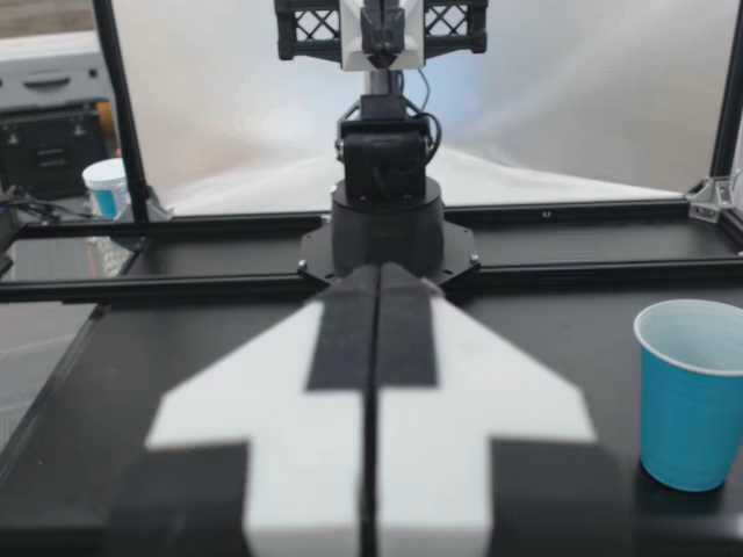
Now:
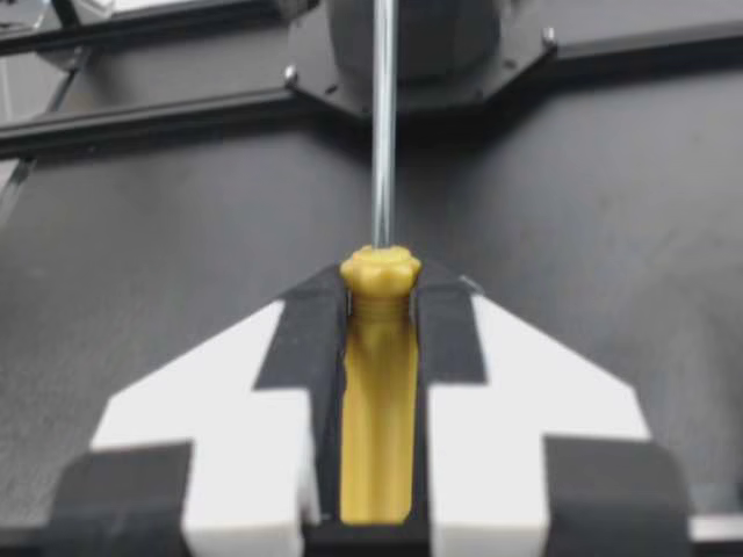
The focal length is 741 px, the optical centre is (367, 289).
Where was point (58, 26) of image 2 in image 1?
[132, 220]
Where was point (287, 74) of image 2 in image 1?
[299, 264]
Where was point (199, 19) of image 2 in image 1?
[233, 227]
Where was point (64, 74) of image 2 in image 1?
[131, 253]
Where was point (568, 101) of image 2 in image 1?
[486, 299]
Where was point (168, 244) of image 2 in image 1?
[209, 361]
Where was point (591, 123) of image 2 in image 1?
[500, 313]
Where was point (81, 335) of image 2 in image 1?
[147, 410]
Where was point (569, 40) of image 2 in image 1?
[486, 263]
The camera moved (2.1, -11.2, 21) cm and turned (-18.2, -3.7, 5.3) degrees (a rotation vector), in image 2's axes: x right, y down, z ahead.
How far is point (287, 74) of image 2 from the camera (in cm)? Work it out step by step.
Match in image 1: (299, 264)
Lens distortion: small
Without the rotation = (299, 264) rotated by (18.2, 3.7, -5.3) degrees = (331, 23)
Shift in y = 23 - 74 = -51 px
Pixels from centre = 23 - 289 = -266 px
Depth = (focal length · move down - pixels from centre · move ahead) / shift = (741 · (-11.2) - (-266) · 21) / (-51) = (-8299.2 - (-5586)) / (-51) = -2713.2 / (-51) = 53.2 cm
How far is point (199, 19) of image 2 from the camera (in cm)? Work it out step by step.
Match in image 1: (233, 227)
Lens distortion: small
Without the rotation = (233, 227) rotated by (18.2, 3.7, -5.3) degrees = (257, -11)
Shift in x = 257 - 199 = 58 px
Pixels from centre = 257 - 367 = -110 px
Depth = (focal length · move right - pixels from centre · move ahead) / shift = (741 · 2.1 - (-110) · 21) / 58 = (1556.1 - (-2310)) / 58 = 3866.1 / 58 = 66.7 cm
